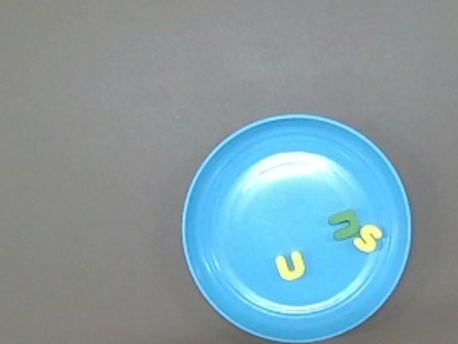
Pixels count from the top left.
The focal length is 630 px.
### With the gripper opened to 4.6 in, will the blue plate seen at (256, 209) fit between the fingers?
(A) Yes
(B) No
B

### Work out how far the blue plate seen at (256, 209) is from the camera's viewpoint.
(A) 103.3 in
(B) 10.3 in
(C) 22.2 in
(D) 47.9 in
C

